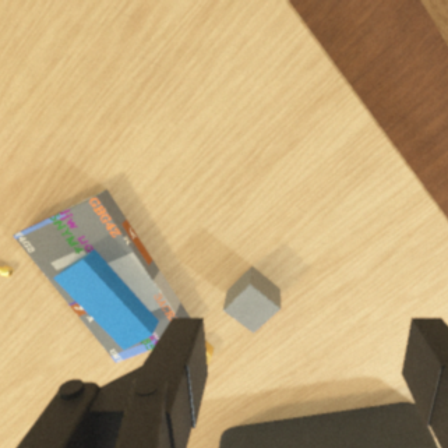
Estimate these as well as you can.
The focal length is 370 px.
Which is closer to the gripper's jaws: the block at <108, 299>, or the block at <253, 300>?

block at <253, 300>

How far does the hand have to reach forward to get level with the box at <116, 249> (centimeters)? Digits only.

19.0

How far do I shift left or right to line up with the box at <116, 249> (centimeters)? Digits only. Count right as positive.

-13.6

The point at <307, 257>, left or right of the fingertips, and how much (centimeters)? Digits only. Positive means right.

2.0

How far away along the pointing direction is the point at <108, 226> from the gripper fingertips (centimeters)? Digits only.

19.0

